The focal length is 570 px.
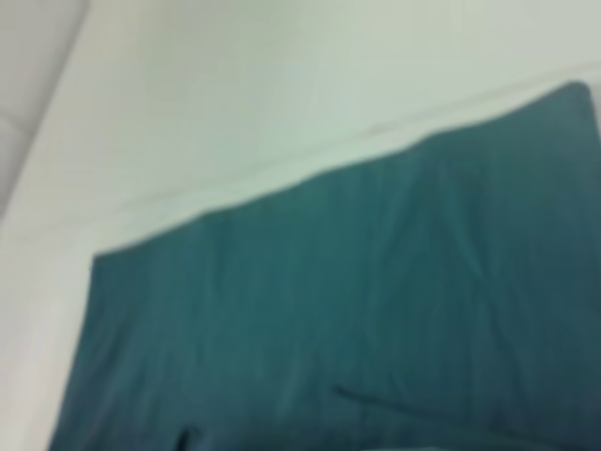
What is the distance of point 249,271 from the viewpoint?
0.499 meters

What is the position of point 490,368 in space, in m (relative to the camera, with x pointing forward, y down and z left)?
(0.328, 0.081, -0.105)

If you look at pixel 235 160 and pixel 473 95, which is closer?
pixel 473 95

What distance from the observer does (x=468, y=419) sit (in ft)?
1.062

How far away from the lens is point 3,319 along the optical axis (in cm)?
76.9

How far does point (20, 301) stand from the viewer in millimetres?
761

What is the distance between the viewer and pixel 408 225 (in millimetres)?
412

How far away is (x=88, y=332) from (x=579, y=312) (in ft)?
1.585

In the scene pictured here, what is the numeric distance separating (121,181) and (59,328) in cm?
19.5

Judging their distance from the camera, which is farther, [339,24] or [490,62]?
[339,24]

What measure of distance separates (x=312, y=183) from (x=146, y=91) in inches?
16.60

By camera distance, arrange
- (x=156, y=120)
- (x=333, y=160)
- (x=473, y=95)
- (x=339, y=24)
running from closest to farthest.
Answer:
1. (x=473, y=95)
2. (x=333, y=160)
3. (x=339, y=24)
4. (x=156, y=120)

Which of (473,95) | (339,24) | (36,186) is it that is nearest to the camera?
(473,95)

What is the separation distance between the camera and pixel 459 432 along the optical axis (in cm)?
32.3

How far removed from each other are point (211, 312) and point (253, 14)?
40.0 centimetres

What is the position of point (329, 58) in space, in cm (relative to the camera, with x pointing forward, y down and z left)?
(57.0, -16.8, -2.2)

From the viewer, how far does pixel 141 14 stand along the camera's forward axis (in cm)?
96.6

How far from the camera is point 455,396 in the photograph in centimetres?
33.4

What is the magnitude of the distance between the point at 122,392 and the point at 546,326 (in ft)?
1.251

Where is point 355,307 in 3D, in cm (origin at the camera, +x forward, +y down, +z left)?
(40.8, 5.8, -3.5)

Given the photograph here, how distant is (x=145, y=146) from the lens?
0.739 metres

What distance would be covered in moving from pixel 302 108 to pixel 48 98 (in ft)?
2.203

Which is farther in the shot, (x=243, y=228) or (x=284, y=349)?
(x=243, y=228)
